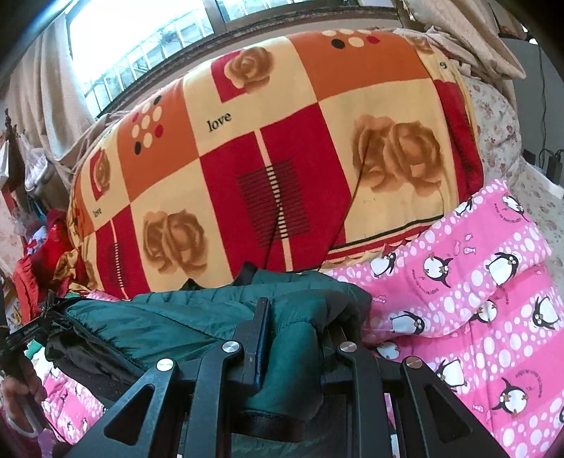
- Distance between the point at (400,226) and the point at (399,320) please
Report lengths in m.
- around 0.167 metres
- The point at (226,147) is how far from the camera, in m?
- around 0.379 metres
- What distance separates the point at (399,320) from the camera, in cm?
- around 26.7 centimetres
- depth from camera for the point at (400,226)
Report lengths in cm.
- around 34.3 centimetres
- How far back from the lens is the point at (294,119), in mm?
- around 345 millimetres
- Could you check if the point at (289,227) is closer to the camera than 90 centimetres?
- yes
